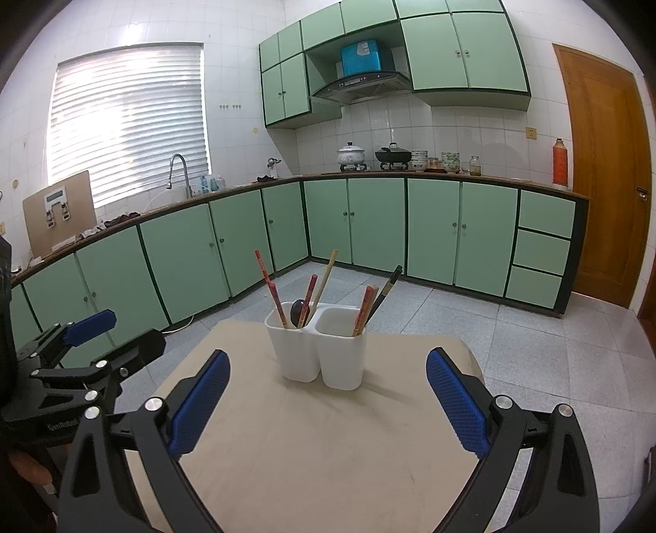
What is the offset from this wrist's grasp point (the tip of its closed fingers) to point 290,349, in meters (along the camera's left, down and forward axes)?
(0.059, 0.073, 0.247)

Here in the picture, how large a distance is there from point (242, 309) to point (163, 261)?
63.4 cm

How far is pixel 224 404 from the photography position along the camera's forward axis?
365mm

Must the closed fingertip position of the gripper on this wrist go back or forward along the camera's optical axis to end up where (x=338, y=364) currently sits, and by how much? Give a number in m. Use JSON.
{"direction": "forward", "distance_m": 0.230}

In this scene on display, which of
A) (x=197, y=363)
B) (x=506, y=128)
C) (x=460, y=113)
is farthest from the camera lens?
(x=460, y=113)

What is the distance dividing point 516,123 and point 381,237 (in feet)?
4.768

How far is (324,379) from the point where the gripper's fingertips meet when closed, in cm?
30.1

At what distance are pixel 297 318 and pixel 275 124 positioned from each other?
238.6cm

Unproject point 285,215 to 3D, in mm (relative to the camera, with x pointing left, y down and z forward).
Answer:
(350, -523, 2024)

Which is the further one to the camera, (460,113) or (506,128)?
(460,113)

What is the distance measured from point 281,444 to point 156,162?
211.5 centimetres

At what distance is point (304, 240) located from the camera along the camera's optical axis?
225.9 centimetres

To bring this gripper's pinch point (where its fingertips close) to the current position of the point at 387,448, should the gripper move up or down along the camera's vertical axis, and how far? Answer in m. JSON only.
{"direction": "down", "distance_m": 0.192}

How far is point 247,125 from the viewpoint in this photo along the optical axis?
2042 millimetres

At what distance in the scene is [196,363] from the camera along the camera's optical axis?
462 mm

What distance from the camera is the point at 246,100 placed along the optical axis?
193.0cm

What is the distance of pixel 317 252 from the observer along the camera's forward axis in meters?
2.282

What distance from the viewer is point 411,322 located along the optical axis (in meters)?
1.368

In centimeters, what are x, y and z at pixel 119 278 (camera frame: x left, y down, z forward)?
(121.5, -0.5, 109.0)

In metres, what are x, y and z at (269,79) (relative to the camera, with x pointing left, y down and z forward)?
(0.591, -1.998, 1.882)

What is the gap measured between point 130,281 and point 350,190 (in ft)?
5.353

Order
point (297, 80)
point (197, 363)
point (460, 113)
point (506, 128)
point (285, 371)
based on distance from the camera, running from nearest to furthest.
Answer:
point (285, 371), point (197, 363), point (506, 128), point (460, 113), point (297, 80)

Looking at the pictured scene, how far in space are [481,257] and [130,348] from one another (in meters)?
1.656

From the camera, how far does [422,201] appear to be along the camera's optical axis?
147.5 cm

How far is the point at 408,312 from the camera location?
4.762 feet

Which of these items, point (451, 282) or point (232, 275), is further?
point (232, 275)
